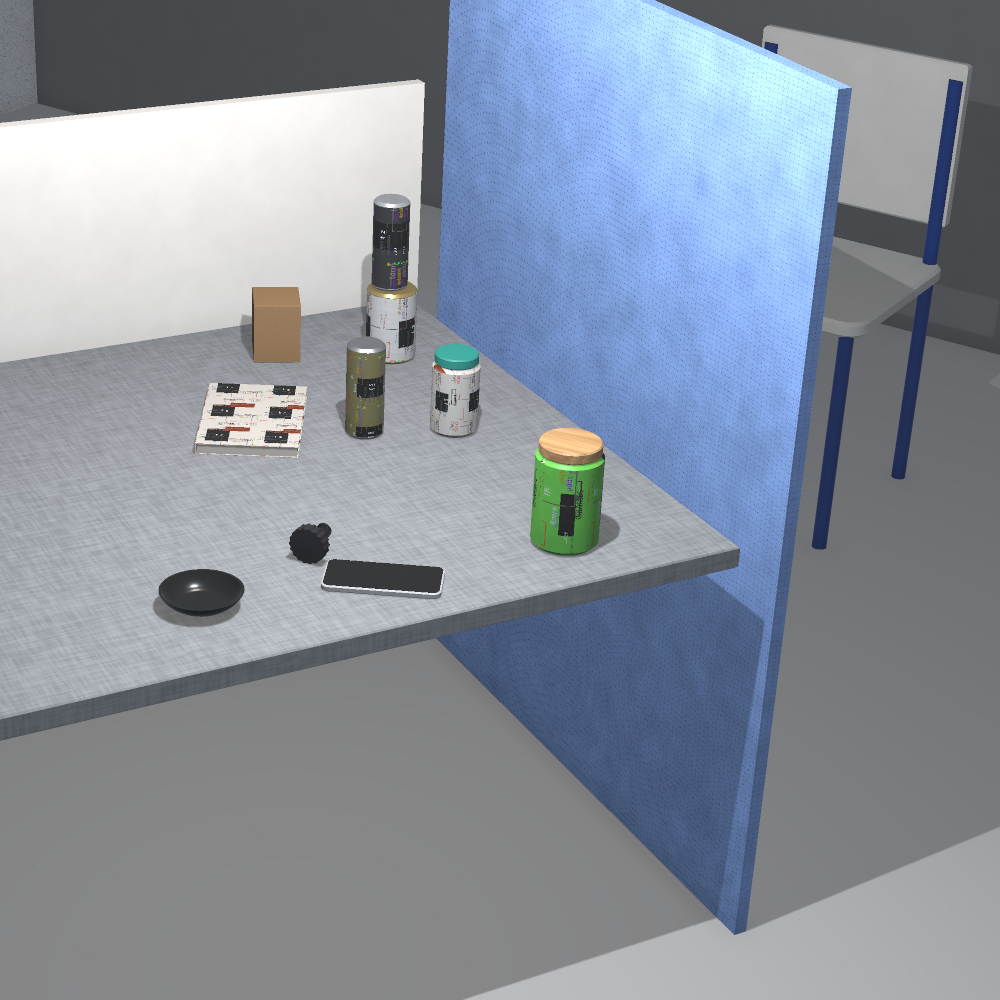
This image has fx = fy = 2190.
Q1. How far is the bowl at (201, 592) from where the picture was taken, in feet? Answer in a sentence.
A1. From where the picture was taken, the bowl at (201, 592) is about 8.5 feet away.

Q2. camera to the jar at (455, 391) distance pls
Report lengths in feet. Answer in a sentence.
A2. The distance between the lens and the jar at (455, 391) is 9.8 feet.

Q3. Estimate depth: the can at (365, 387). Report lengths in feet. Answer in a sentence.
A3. The can at (365, 387) appears at a camera distance of 9.7 feet.

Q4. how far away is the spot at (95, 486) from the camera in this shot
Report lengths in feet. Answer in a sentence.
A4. Along the camera's viewing axis, the spot at (95, 486) is 9.3 feet out.

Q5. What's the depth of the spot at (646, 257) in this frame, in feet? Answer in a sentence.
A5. Measured from the camera, the spot at (646, 257) is 9.7 feet away.

